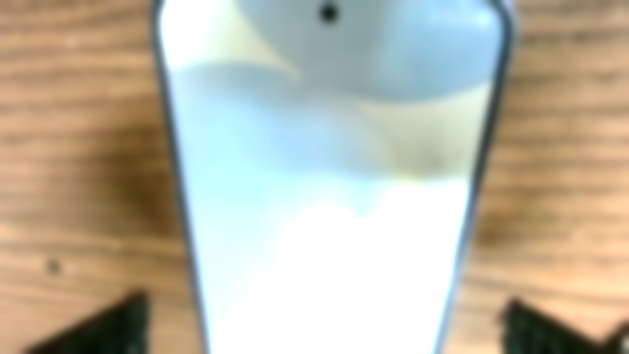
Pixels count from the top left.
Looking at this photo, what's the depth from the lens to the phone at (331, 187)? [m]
0.093
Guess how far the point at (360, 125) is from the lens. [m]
0.086
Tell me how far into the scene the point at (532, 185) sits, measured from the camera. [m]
0.097
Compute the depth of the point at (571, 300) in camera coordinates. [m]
0.111
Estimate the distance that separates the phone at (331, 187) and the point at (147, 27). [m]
0.057
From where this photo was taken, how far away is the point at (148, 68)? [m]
0.094
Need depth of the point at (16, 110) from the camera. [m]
0.101
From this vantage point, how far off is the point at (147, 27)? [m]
0.090
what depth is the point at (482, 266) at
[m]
0.109
